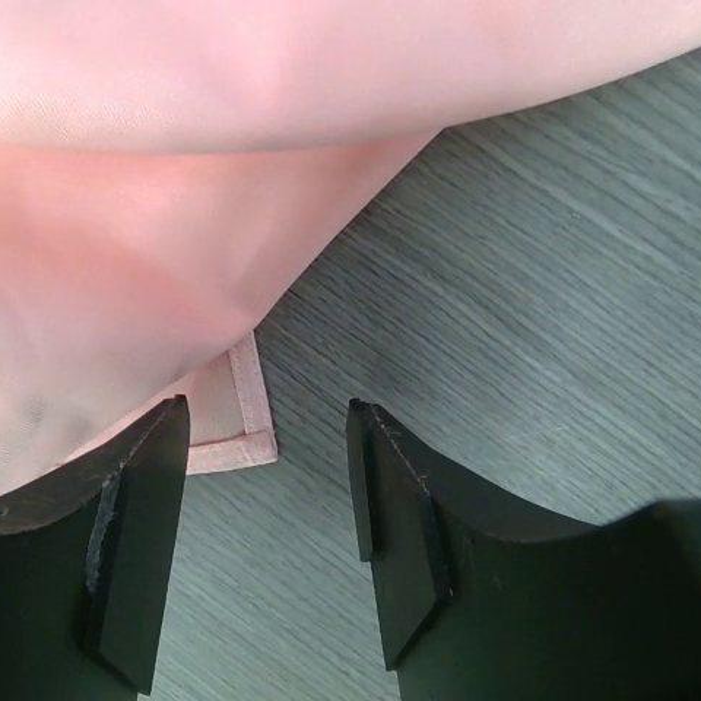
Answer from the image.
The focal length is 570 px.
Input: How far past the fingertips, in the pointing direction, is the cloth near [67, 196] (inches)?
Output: 1.5 inches
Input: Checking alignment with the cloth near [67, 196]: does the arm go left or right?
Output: left
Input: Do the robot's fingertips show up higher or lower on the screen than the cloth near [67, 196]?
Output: lower
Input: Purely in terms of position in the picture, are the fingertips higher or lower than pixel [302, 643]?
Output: higher
